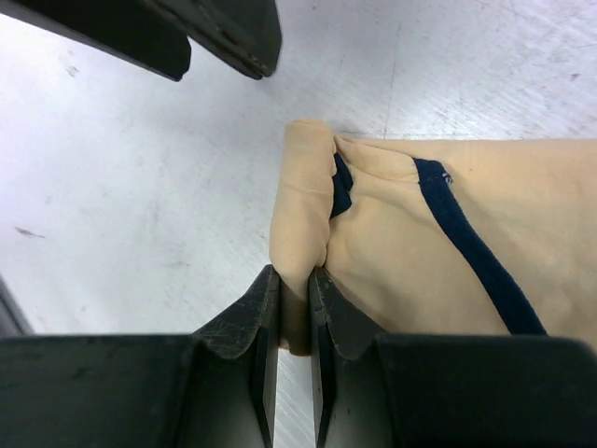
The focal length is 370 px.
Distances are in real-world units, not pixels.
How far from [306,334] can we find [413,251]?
0.050 meters

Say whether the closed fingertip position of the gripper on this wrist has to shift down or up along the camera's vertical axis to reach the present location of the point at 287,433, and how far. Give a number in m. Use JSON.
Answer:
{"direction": "down", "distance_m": 0.072}

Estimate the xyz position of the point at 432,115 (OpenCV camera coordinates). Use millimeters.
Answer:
(52, -41, 141)

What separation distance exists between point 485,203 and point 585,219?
0.094ft

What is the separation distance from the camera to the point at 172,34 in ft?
0.406

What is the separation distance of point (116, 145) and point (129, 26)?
10.8cm

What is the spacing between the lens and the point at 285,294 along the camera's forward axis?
0.135 metres

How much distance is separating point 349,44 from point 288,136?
49mm

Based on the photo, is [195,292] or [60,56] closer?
[195,292]

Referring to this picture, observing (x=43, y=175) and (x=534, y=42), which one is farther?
(x=43, y=175)

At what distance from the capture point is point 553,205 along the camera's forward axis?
0.117 m

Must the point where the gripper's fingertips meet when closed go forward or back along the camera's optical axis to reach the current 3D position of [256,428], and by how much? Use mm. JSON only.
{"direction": "back", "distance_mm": 79}

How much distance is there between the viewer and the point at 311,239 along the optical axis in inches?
5.42

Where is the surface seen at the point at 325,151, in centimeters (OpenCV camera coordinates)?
(1.1, -2.8, 14.5)

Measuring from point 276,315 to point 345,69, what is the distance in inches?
4.17

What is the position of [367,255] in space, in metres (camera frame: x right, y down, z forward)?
(0.027, 0.012, 0.141)

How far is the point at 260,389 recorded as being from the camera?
0.066 meters

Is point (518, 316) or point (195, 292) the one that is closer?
point (518, 316)

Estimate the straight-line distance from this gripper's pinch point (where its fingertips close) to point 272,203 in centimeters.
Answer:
3.3

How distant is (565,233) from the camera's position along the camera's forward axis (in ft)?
0.378

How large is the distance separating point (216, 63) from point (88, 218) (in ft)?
0.380

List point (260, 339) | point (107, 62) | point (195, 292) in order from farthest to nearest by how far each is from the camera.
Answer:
point (107, 62), point (195, 292), point (260, 339)

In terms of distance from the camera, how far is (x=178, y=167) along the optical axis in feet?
0.614

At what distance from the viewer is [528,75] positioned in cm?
12.9

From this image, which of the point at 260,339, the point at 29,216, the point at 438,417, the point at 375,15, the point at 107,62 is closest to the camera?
the point at 438,417

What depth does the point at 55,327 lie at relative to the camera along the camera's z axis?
0.718 feet

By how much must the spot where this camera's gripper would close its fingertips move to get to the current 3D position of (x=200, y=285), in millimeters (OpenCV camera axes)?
(-44, 12, 30)
